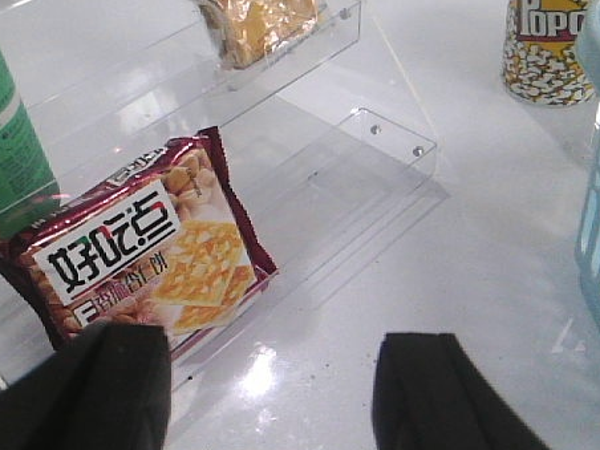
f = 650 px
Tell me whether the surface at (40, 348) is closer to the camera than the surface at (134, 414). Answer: No.
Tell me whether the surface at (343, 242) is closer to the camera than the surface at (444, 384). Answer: No.
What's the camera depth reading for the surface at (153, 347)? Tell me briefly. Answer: Estimated at 10.6 cm.
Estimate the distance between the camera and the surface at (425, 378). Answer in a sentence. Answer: It's roughly 9.8 cm from the lens.
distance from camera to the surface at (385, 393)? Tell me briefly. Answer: Maybe 10.3 cm.
